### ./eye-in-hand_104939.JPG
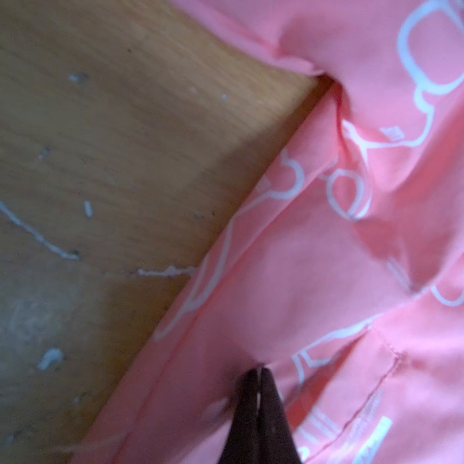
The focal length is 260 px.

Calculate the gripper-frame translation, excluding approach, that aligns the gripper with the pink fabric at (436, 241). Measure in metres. right by 0.071 metres; up by 0.041 metres
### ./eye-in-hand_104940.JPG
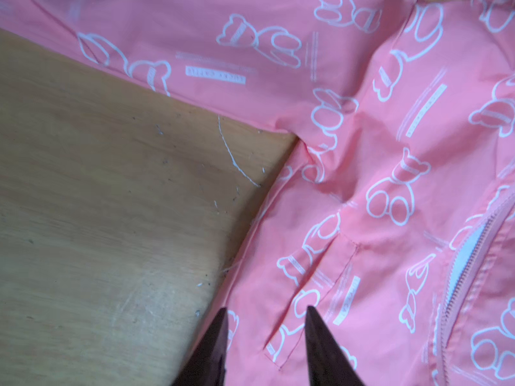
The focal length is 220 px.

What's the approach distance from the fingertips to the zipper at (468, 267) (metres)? 0.090 metres
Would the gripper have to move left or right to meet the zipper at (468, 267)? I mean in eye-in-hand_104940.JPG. right
